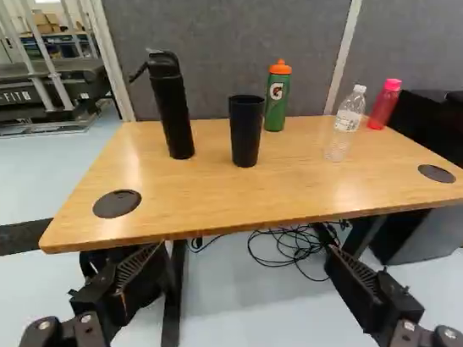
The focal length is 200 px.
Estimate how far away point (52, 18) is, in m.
3.841
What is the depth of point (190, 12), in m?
0.641
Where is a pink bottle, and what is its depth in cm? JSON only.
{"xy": [387, 98], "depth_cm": 72.5}
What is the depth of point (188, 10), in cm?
63.8
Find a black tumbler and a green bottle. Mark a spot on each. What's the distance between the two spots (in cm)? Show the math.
Black tumbler: pixel (246, 108), depth ≈ 45.1 cm
Green bottle: pixel (278, 90), depth ≈ 66.4 cm
Offset in the image plane ≈ 19.3 cm
Depth offset = 66.4 − 45.1 = 21.3 cm
Total distance = √(offset in the image plane² + depth offset²) = √(19.3² + 21.3²) = 28.7 cm
